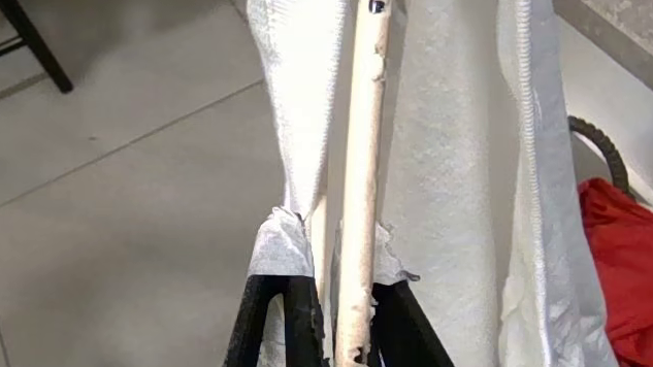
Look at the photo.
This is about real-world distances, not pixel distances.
Next, the distance between the spot at pixel x=213, y=327 and the spot at pixel x=176, y=203.

24.9 centimeters

The spot at pixel x=147, y=255 is how far from the spot at pixel x=154, y=160?

19.7 centimeters

camera to the spot at pixel x=176, y=203 distance pls

112.6 centimeters

How much more remote from the camera is the spot at pixel x=54, y=365 than the spot at pixel x=614, y=54?

17.9 centimeters

Estimate the distance that separates the spot at pixel x=12, y=132 and the spot at pixel x=614, y=54.

107.3 centimeters

What is the distance between the camera and the spot at pixel x=213, y=327?

98.0 centimeters

Compute the depth of the spot at pixel x=12, y=132 in camera coordinates.

130.2 centimeters

Distance from camera to the spot at pixel x=154, y=160: does it exceed 50 centimeters? Yes or no?

yes

